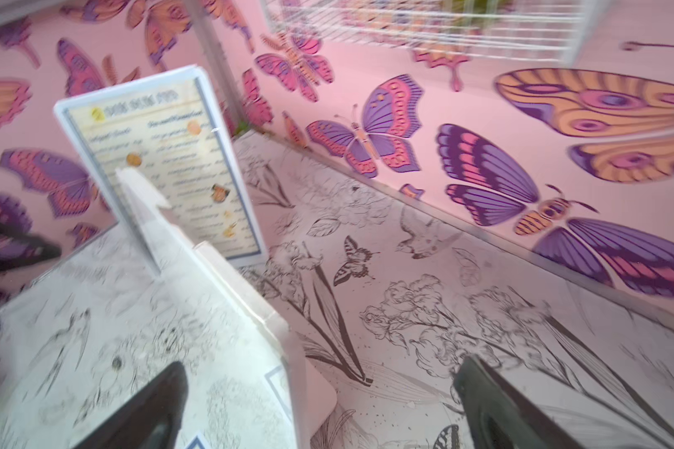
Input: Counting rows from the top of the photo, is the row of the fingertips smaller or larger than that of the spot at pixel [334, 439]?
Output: smaller
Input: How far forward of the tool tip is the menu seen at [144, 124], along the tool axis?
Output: 14.1 in
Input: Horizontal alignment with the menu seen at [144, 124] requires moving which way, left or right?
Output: left
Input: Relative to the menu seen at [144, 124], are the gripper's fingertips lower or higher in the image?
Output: lower
